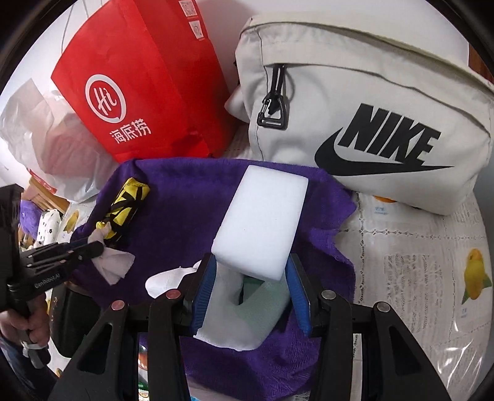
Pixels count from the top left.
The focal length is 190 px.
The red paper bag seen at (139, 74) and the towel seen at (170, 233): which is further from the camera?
The towel.
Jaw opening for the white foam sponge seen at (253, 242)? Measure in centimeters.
4.8 centimeters.
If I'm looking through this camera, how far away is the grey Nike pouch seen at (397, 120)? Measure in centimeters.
10.6 centimeters.
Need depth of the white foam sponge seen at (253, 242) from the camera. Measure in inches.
4.5 inches.
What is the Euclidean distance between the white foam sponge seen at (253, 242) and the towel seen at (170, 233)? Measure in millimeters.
138 millimeters.
